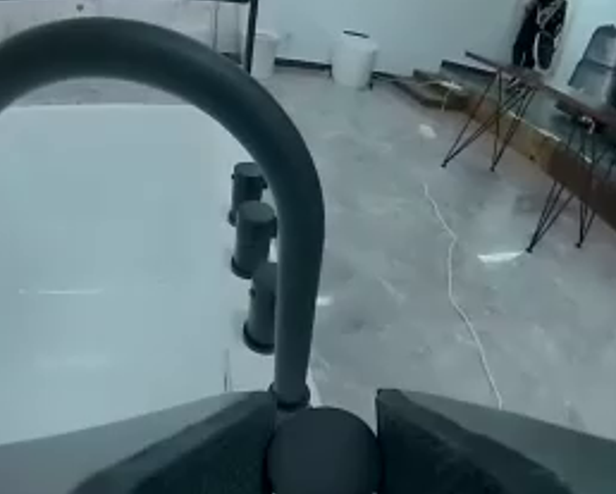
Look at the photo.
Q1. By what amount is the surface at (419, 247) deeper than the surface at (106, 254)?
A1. 2.1 feet

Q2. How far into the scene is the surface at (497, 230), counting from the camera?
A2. 5.8 feet

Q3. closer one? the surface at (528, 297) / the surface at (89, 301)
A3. the surface at (89, 301)

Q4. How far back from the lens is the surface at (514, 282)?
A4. 4.7 feet

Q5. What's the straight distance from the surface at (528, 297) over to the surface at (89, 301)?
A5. 5.2 feet

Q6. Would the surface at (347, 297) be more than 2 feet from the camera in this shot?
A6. yes

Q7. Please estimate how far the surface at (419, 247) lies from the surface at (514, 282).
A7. 1.5 feet

